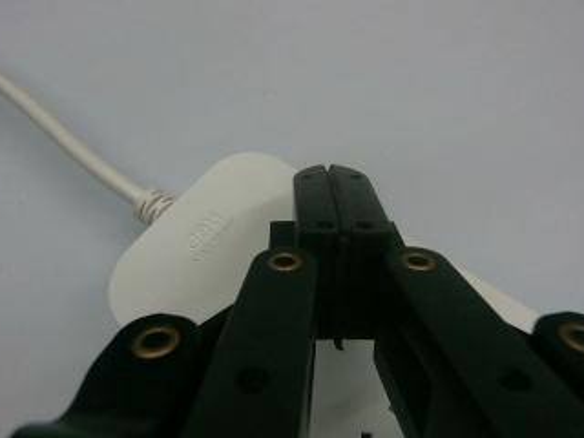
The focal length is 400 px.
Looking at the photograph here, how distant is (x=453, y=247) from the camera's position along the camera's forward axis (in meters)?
0.15

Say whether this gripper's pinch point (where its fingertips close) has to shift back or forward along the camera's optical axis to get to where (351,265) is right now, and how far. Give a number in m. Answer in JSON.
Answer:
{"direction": "back", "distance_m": 0.025}

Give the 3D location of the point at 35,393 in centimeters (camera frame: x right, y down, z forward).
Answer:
(-8.1, 5.5, 12.6)

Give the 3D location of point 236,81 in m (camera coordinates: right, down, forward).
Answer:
(-0.026, -0.066, 0.190)

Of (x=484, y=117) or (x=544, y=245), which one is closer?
(x=544, y=245)

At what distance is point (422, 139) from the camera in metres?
0.17

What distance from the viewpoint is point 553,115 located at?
0.17 m

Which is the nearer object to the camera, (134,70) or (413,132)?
(413,132)

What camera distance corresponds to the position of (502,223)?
5.88 inches

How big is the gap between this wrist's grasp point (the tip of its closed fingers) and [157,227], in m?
0.05

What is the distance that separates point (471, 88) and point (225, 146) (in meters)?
0.12

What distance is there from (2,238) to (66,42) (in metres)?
0.11

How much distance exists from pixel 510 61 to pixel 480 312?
178mm

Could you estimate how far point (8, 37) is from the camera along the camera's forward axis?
0.691 feet

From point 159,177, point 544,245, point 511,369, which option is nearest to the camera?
point 511,369

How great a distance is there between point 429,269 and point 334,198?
0.100 ft

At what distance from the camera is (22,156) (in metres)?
0.17

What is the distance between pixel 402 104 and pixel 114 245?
136 millimetres

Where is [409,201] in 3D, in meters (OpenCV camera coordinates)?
(0.047, -0.007, 0.155)

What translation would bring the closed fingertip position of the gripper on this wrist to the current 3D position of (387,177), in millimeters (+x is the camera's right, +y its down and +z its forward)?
(32, -12, 53)

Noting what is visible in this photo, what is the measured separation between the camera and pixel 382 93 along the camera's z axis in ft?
0.60

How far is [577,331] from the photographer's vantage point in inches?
2.38

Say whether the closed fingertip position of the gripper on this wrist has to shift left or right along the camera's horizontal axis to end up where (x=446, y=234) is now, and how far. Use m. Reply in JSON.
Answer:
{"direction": "right", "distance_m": 0.052}

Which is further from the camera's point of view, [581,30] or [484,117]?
[581,30]

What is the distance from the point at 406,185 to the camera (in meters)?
0.16

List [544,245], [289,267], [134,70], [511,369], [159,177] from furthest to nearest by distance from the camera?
[134,70], [159,177], [544,245], [289,267], [511,369]

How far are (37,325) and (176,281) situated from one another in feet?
0.22
